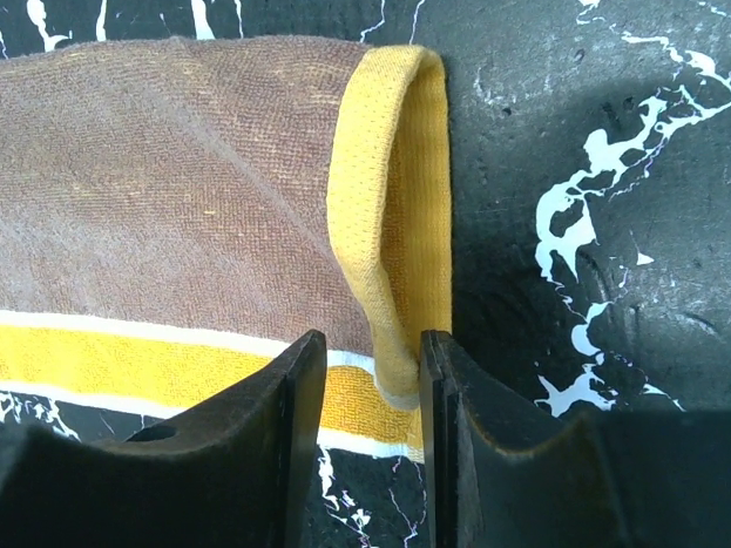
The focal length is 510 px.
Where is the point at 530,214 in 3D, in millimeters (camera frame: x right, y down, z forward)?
(47, -17, 140)

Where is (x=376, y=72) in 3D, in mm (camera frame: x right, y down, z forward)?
(3, -50, 127)

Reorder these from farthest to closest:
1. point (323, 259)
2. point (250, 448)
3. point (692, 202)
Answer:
point (323, 259)
point (692, 202)
point (250, 448)

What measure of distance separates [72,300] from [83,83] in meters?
0.090

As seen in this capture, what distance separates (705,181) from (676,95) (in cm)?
2.2

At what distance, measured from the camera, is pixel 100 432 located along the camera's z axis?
0.814 feet

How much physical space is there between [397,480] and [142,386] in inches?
4.58

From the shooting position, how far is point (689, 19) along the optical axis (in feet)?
0.372

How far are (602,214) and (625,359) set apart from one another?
0.043m

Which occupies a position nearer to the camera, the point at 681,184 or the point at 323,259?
the point at 681,184

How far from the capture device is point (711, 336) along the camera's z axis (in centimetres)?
12.9

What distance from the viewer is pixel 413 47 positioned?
0.130 m

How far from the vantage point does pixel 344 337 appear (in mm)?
172

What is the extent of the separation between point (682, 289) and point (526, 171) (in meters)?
0.052

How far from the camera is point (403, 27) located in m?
0.141

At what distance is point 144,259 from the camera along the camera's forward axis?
0.646 feet

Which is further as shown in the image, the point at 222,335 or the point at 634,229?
the point at 222,335

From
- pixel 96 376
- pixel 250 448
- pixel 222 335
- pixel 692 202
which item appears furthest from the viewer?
pixel 96 376

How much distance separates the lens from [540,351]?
5.90 inches

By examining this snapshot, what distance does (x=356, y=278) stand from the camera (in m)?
0.138

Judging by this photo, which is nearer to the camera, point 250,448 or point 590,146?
point 250,448

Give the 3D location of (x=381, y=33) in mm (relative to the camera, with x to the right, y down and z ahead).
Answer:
(5, -68, 143)

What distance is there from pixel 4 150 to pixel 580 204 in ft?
0.688
